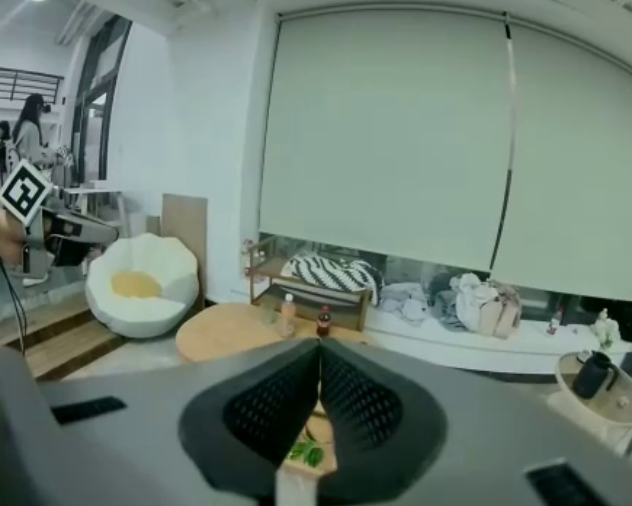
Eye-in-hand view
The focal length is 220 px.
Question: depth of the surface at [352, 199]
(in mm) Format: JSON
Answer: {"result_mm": 1415}

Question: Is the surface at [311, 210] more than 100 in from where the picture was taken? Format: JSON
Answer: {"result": false}

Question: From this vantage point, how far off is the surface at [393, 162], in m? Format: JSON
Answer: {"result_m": 1.261}

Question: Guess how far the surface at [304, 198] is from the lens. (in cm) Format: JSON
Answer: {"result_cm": 153.3}

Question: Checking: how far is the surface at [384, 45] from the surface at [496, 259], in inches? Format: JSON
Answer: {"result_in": 62.5}

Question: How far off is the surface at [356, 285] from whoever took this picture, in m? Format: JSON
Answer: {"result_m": 1.050}

